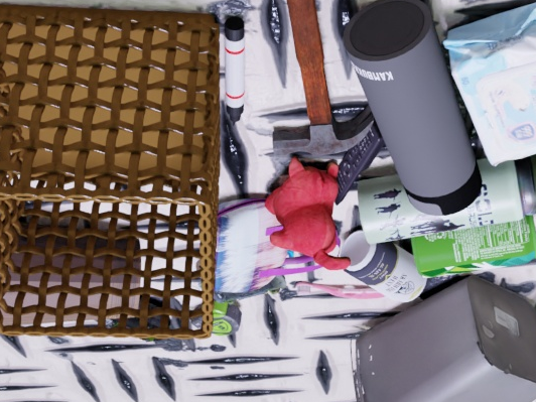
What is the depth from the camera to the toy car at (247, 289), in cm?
124.5
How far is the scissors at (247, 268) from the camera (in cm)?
120.0
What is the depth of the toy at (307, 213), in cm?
104.0
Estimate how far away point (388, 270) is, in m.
1.157
